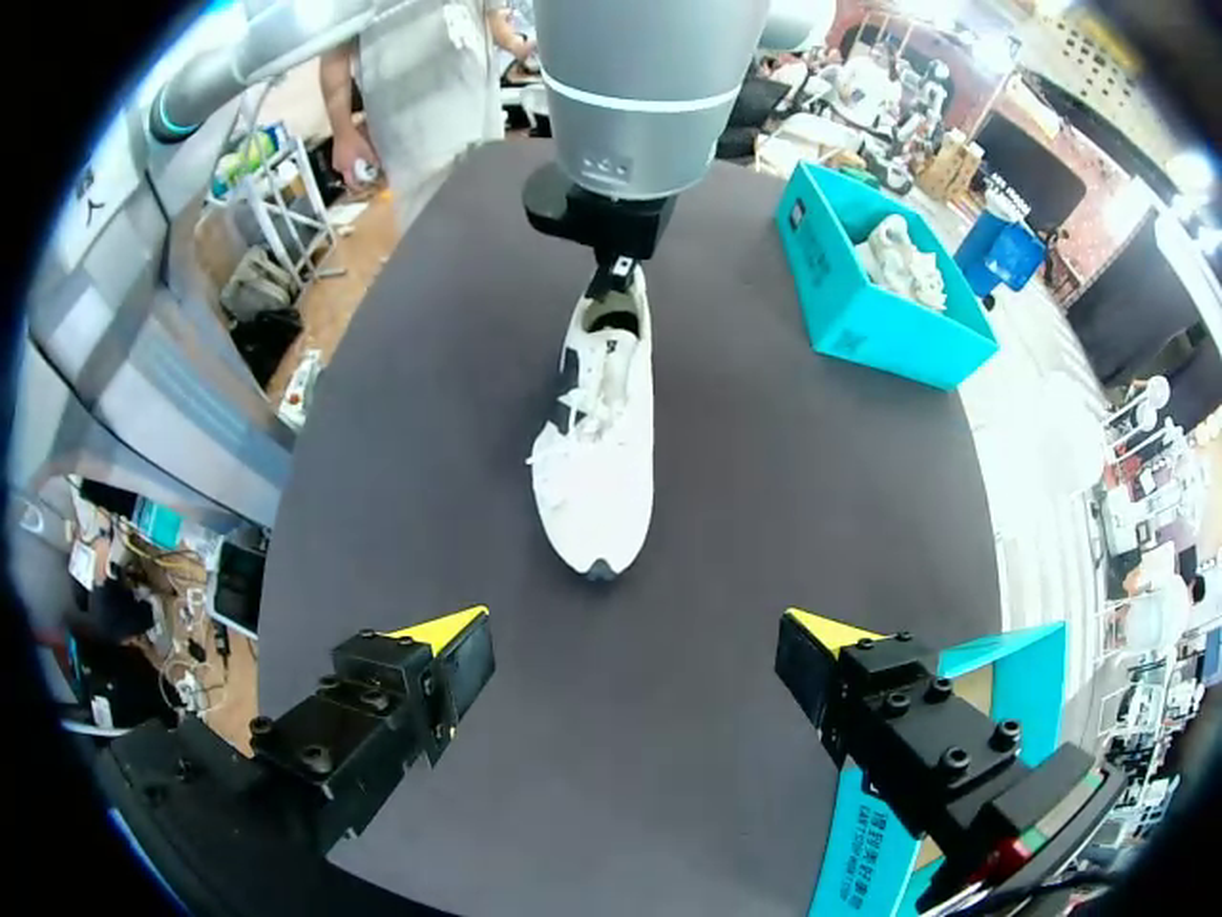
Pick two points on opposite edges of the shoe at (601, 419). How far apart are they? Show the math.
True span ≈ 9.0 cm
Edge pixels: (548, 419), (652, 419)
Span in pixels = 652 - 548 = 104 px
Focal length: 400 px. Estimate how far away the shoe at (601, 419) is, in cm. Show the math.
Distance from the camera = focal length × true span / span in pixels = 400 × 9.0 / 104 = 34.6 cm
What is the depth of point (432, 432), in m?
0.385
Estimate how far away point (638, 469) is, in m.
0.330
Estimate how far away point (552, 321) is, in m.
0.459
